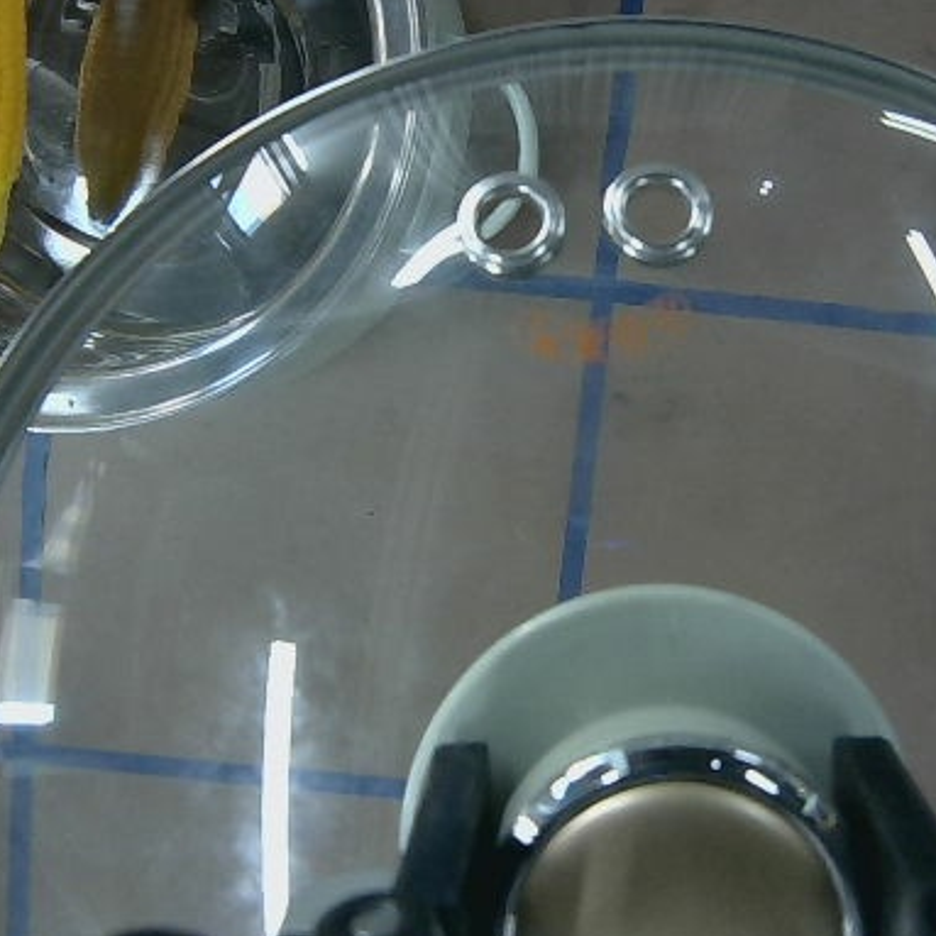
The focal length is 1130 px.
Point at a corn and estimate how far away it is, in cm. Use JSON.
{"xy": [138, 67], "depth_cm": 42.5}
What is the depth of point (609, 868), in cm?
12.8
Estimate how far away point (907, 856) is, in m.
0.123
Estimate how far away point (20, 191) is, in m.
0.441
